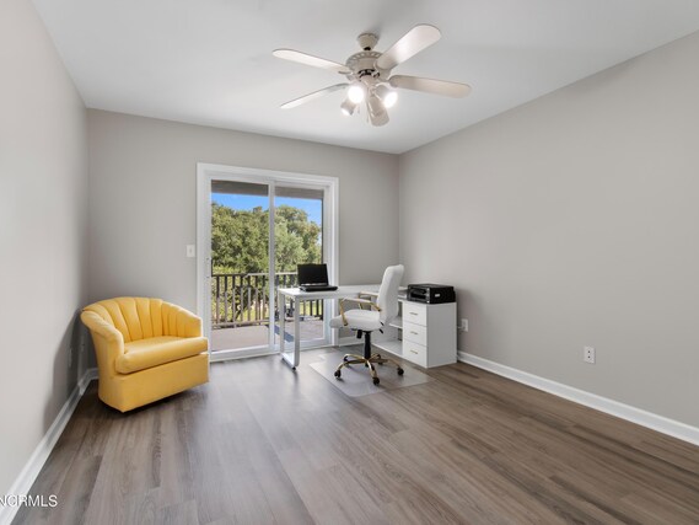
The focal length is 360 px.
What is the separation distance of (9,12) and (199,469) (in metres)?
2.42

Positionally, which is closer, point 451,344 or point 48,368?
point 48,368

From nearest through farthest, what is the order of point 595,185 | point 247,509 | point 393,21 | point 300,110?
1. point 247,509
2. point 393,21
3. point 595,185
4. point 300,110

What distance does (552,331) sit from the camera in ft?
10.2

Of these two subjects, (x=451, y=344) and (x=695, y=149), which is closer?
(x=695, y=149)

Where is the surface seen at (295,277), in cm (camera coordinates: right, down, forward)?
(-68, 19, 448)

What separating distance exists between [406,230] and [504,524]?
12.0ft

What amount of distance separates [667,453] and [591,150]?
2.09 meters

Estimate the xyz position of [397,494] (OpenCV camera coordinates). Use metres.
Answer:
(0.23, 1.14, 1.76)

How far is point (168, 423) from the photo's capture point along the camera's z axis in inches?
96.9

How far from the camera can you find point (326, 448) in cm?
218

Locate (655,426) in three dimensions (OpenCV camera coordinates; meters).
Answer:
(2.05, 1.10, 2.47)

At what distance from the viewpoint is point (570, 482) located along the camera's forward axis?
188 centimetres

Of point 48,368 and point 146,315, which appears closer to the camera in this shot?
point 48,368

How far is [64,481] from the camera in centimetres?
182

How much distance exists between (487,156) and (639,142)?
132 centimetres

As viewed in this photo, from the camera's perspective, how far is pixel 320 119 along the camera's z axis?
3622mm

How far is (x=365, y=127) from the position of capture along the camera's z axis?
3850 millimetres

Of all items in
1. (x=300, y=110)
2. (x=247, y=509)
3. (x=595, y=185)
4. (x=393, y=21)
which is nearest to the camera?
(x=247, y=509)

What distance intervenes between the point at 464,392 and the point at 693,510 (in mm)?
1507

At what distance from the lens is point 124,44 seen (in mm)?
2307

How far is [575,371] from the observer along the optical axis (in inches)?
116

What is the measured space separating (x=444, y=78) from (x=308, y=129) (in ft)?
5.28
